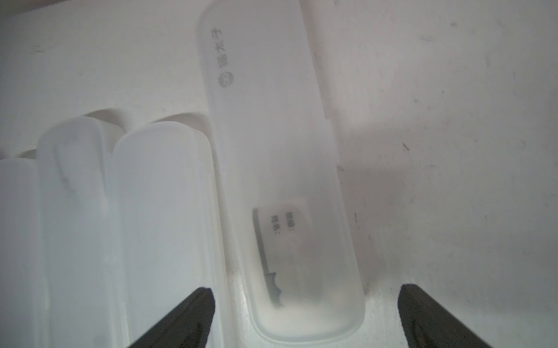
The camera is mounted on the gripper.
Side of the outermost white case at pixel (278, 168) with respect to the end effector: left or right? Left.
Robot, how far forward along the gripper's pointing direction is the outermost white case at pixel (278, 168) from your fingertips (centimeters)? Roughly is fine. About 6 cm.
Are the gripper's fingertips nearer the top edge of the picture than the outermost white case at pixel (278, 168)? No.
